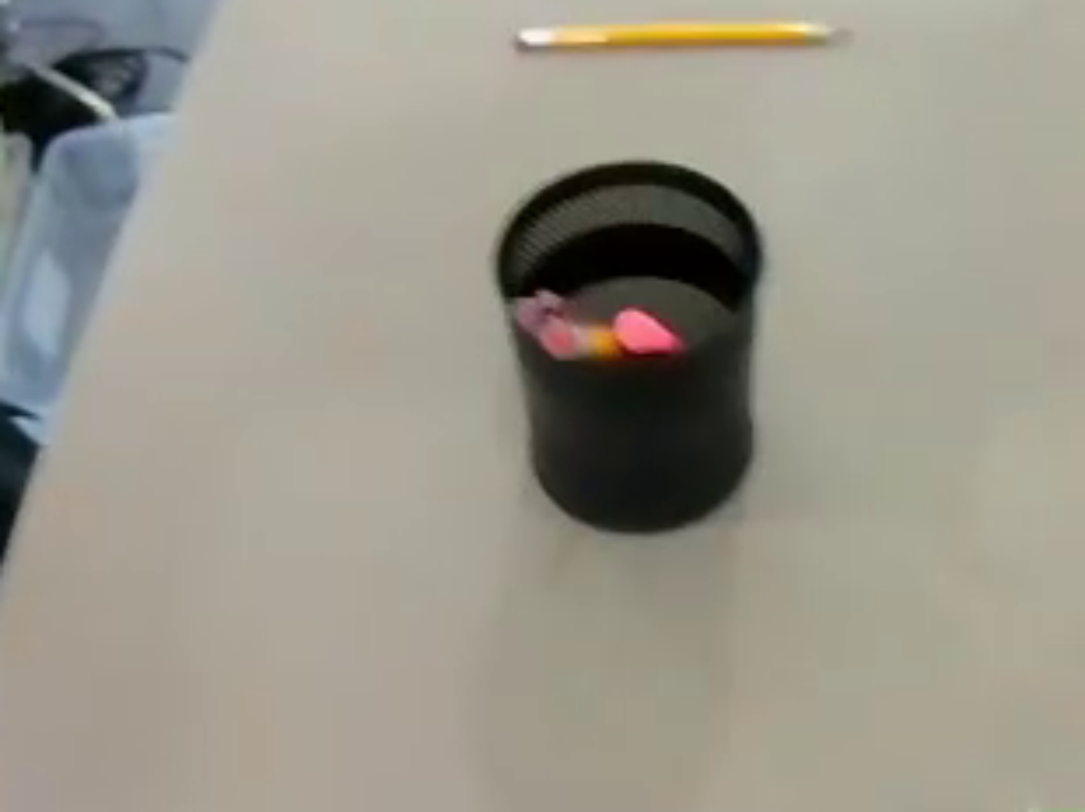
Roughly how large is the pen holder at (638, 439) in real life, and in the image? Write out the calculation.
True size ≈ 12.2 cm
Opposite edges: (630, 166), (630, 530)
Size in pixels = 530 − 166 = 364 px
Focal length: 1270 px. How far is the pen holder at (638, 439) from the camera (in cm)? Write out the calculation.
Distance = focal length × true size / size in pixels = 1270 × 12.2 / 364 = 42.6 cm
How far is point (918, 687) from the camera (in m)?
0.41
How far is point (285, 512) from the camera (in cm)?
45.4
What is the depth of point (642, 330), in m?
0.35
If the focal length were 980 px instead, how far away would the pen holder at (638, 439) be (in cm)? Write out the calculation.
Distance = focal length × true size / size in pixels = 980 × 12.2 / 364 = 32.8 cm
